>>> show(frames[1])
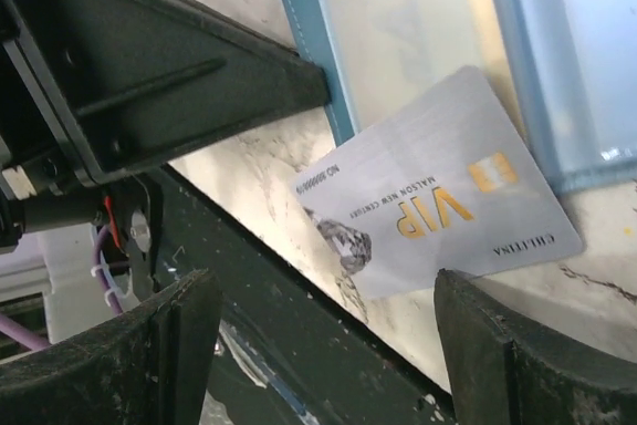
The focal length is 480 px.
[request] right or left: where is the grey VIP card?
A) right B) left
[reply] A
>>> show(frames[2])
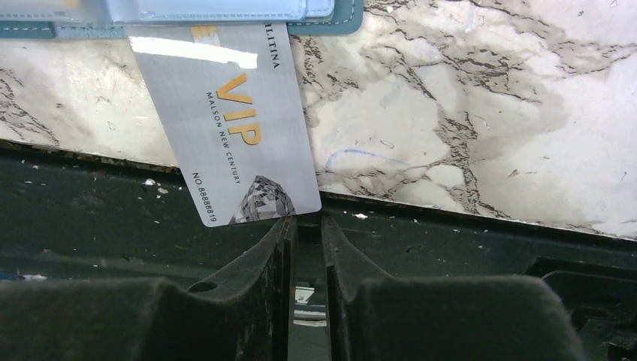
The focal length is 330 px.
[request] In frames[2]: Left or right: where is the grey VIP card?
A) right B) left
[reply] B
